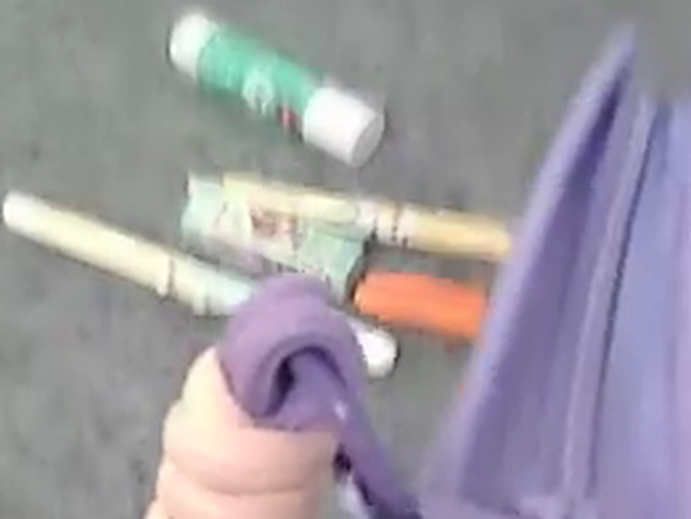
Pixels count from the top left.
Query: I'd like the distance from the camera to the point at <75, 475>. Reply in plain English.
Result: The point at <75, 475> appears at a camera distance of 356 mm.
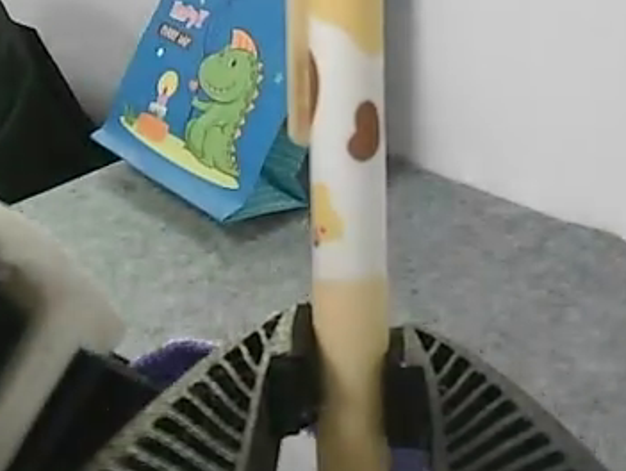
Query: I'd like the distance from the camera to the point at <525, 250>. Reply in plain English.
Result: The point at <525, 250> appears at a camera distance of 488 mm.
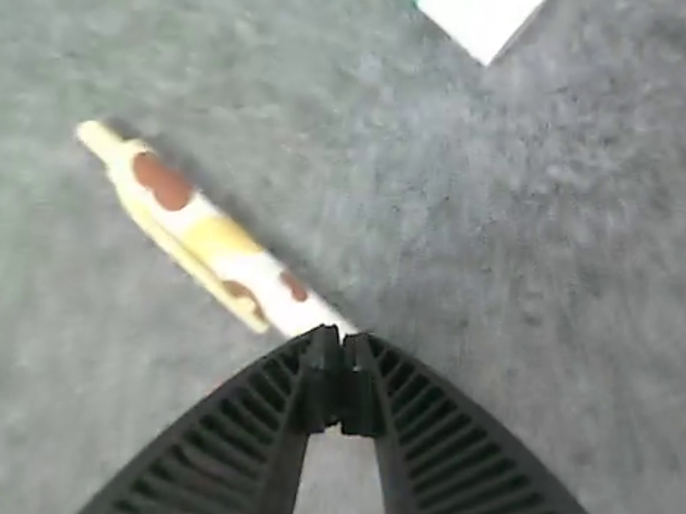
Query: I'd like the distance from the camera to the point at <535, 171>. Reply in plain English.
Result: The point at <535, 171> appears at a camera distance of 159 mm.
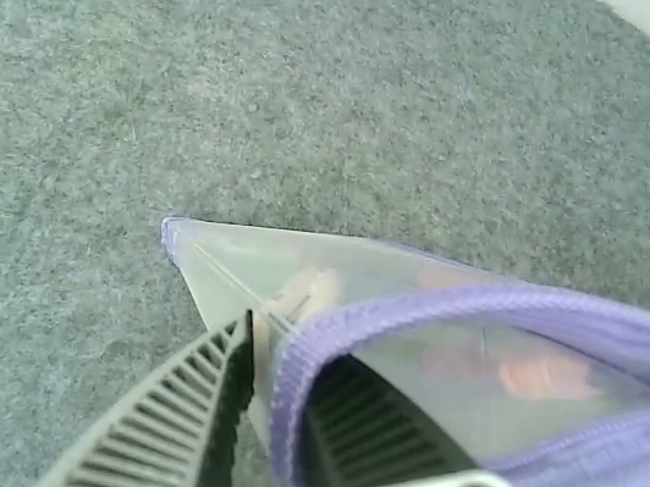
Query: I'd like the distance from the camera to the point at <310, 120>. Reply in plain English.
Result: The point at <310, 120> appears at a camera distance of 290 mm.
